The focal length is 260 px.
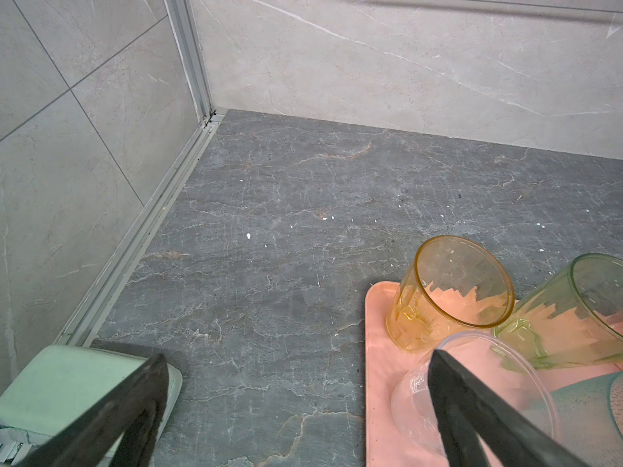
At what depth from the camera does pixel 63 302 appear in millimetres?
362

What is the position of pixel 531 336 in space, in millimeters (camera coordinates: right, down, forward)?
(237, 103, 299)

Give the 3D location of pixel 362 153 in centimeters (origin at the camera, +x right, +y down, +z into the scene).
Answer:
(10.4, -15.6, 54.2)

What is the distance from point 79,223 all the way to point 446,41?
0.68m

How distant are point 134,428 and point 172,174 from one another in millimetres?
547

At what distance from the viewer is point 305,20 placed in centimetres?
48.2

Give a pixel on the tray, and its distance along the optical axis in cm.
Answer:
(378,364), 32.5 cm

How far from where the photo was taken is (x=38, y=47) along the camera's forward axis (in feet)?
0.90

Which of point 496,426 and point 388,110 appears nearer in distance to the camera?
point 496,426

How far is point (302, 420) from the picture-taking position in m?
0.29

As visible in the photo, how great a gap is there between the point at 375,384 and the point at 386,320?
0.07 meters

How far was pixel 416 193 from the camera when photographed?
1.606 ft

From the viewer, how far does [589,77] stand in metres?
0.49

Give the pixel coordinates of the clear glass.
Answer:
[410,408]

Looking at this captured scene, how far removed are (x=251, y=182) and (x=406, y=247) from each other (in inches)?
11.44

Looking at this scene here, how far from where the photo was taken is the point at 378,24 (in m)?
0.47

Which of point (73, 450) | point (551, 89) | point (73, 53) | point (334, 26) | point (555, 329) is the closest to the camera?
point (73, 450)

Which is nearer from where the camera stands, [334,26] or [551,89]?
[334,26]

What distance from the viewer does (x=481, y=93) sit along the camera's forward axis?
0.54 metres
